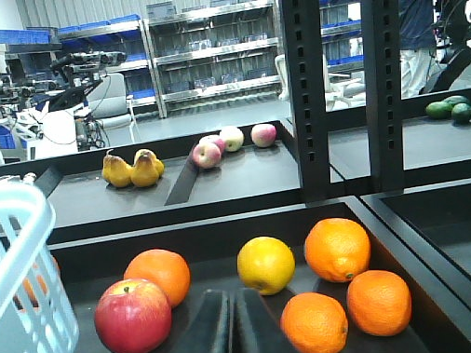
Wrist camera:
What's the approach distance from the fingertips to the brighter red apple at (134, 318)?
0.350 meters
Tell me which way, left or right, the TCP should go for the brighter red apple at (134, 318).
left
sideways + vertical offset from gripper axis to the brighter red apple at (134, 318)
0.105 meters left, 0.239 meters down
